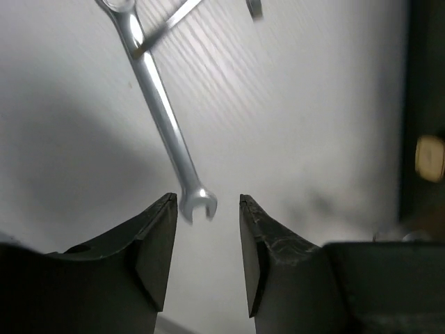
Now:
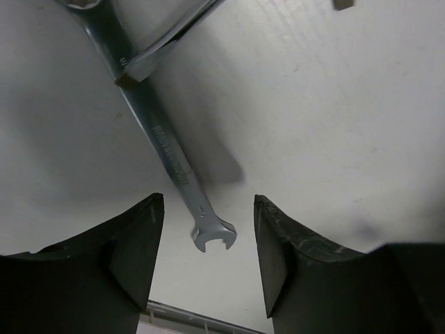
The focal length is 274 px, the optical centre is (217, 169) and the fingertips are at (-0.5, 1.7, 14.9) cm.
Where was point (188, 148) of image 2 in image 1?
[176, 114]
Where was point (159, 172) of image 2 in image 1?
[154, 135]
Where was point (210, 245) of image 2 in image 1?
[196, 214]
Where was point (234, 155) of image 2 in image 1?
[207, 120]
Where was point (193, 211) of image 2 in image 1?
[181, 177]
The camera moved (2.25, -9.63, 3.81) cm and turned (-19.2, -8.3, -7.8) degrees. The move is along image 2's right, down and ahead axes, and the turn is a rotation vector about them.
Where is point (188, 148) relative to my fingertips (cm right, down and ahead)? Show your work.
In image 1: (176, 114)
Lens distortion: small
With the camera's turn undone = (176, 114) rotated by (19.2, 8.3, 7.8) degrees = (229, 5)
Disparity in y = 5 - 148 = -143 px
Pixels from centre = 5 - 169 = -164 px
Depth = (focal length * move down - pixels from centre * move ahead) / disparity = (274 * (-9.63) - (-164) * 3.81) / (-143) = (-2638.62 - (-624.84)) / (-143) = -2013.78 / (-143) = 14.1 cm
Right of the camera = (x - centre x) * depth / focal length = (188 - 217) * 14.1 / 274 = -1.5 cm
Down from the camera = (y - centre y) * depth / focal length = (148 - 169) * 14.1 / 274 = -1.1 cm
From the fingertips = (right, down, depth) - fingertips = (-1.5, -1.1, 14.1) - (-0.5, 1.7, 14.9) = (-1.0, -2.8, -0.8) cm
Would the fingertips close on that exact spot? no
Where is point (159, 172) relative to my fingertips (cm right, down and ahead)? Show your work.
In image 1: (154, 135)
Lens distortion: small
With the camera's turn undone = (154, 135) rotated by (19.2, 8.3, 7.8) degrees = (203, 29)
Disparity in y = 29 - 172 = -143 px
Pixels from centre = 29 - 169 = -140 px
Depth = (focal length * move down - pixels from centre * move ahead) / disparity = (274 * (-9.63) - (-140) * 3.81) / (-143) = (-2638.62 - (-533.4)) / (-143) = -2105.22 / (-143) = 14.7 cm
Right of the camera = (x - centre x) * depth / focal length = (159 - 217) * 14.7 / 274 = -3.1 cm
Down from the camera = (y - centre y) * depth / focal length = (172 - 169) * 14.7 / 274 = 0.2 cm
From the fingertips = (right, down, depth) - fingertips = (-3.1, 0.2, 14.7) - (-0.5, 1.7, 14.9) = (-2.6, -1.5, -0.2) cm
Would the fingertips close on that exact spot? maybe
